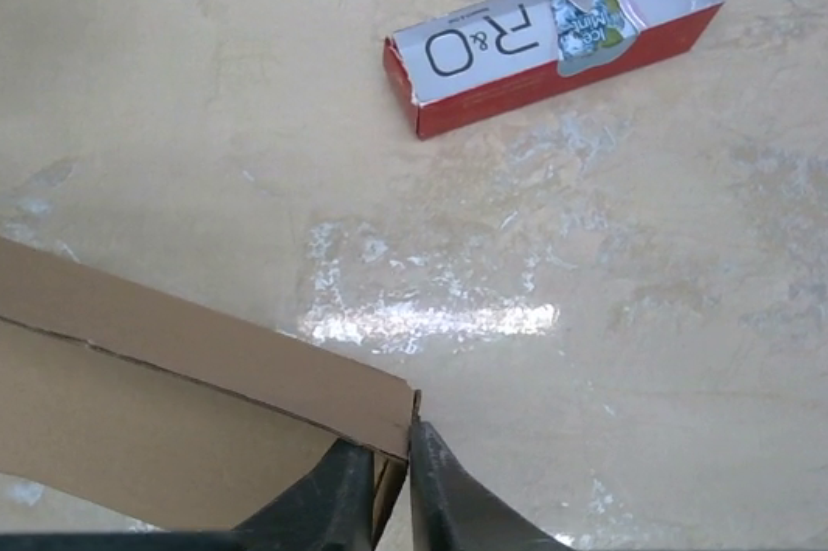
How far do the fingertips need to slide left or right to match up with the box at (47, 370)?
That's 9.9 cm left.
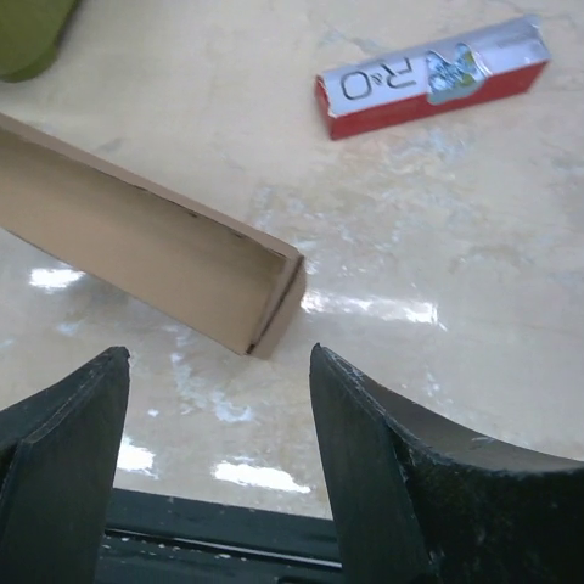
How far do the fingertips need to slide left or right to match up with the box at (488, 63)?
That's 22.8 cm right.
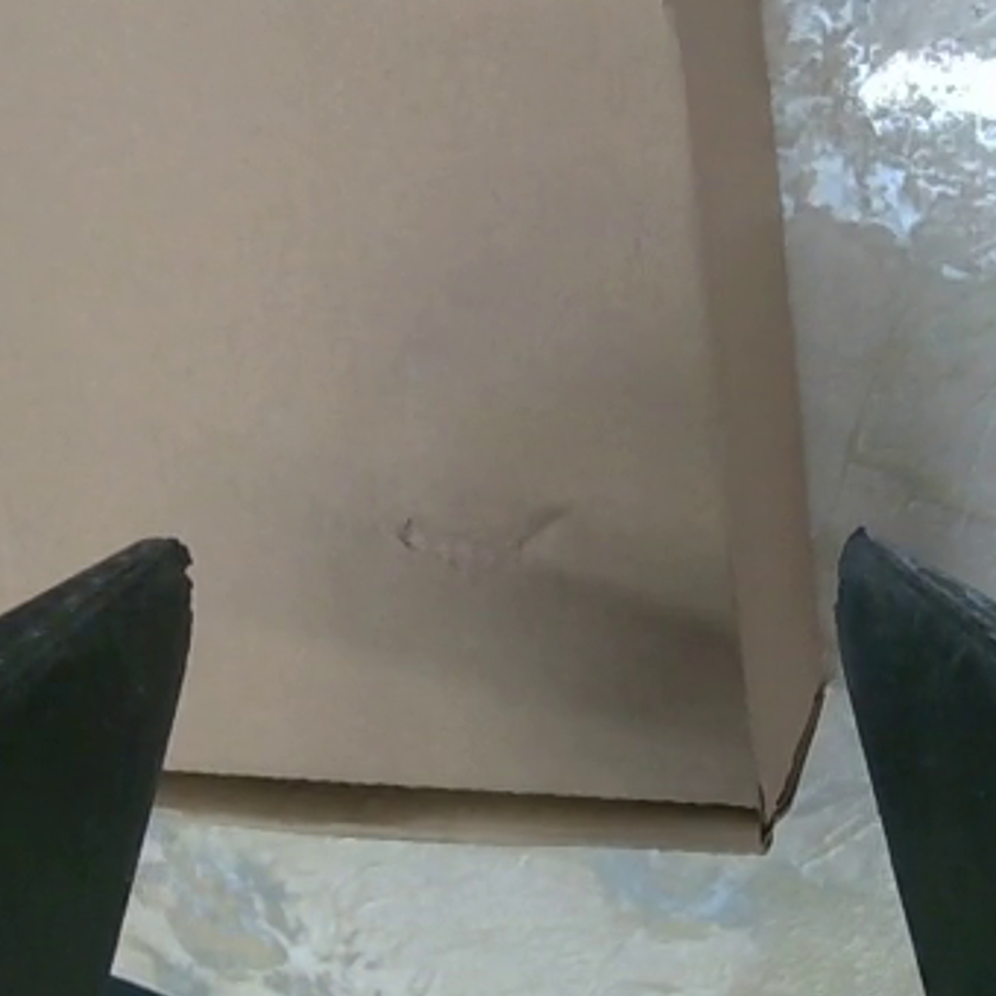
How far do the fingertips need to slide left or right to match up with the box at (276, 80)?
That's 3.7 cm left.
